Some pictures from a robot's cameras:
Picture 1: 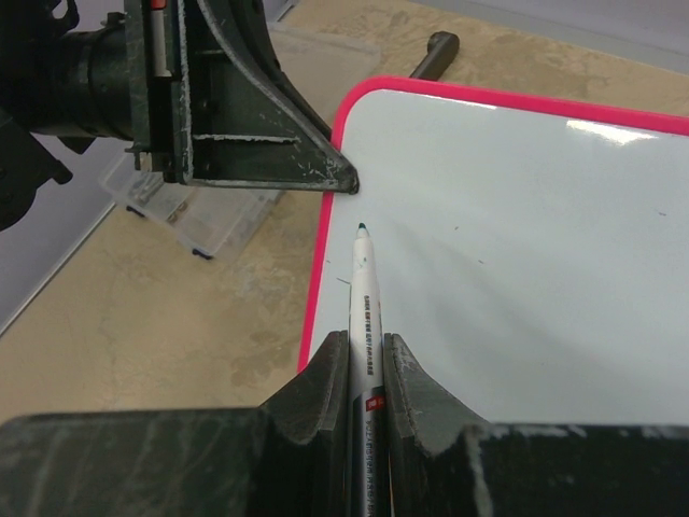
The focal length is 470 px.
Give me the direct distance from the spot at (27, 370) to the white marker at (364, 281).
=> Approx. 49.2cm.
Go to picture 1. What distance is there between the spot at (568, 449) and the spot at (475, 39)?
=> Approx. 49.0cm.
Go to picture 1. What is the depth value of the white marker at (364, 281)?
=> Approx. 15.0cm.
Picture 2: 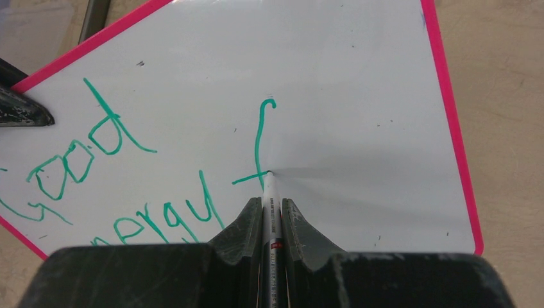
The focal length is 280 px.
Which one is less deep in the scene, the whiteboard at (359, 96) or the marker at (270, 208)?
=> The marker.
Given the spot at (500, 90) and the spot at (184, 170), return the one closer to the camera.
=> The spot at (184, 170).
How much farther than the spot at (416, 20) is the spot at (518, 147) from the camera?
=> Approx. 10.4cm.
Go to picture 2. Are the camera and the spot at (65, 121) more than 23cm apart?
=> No.
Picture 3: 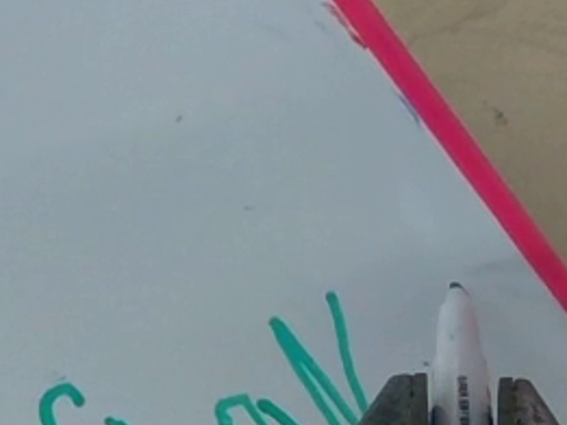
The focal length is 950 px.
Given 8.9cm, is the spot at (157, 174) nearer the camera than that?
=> No.
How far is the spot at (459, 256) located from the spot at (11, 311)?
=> Approx. 9.0cm.
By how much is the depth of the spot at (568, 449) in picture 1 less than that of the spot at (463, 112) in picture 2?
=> 23.3cm.
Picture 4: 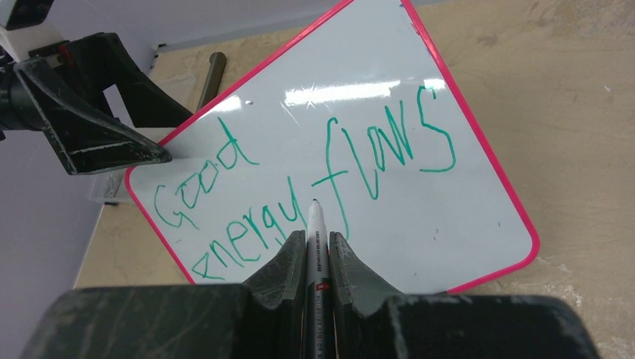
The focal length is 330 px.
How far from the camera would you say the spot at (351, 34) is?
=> Approx. 27.3cm.
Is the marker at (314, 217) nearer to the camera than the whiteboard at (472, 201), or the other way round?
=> The marker.
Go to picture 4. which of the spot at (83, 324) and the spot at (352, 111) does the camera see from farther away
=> The spot at (352, 111).
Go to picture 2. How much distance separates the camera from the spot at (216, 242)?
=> Approx. 8.3cm.
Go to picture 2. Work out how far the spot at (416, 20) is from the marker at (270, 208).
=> Approx. 12.4cm.
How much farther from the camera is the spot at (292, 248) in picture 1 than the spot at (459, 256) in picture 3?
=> 23.9cm.
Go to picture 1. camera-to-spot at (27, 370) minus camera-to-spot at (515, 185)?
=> Approx. 30.5cm.
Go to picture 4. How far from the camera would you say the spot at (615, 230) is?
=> Approx. 28.7cm.
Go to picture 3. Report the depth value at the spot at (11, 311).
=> Approx. 20.2cm.
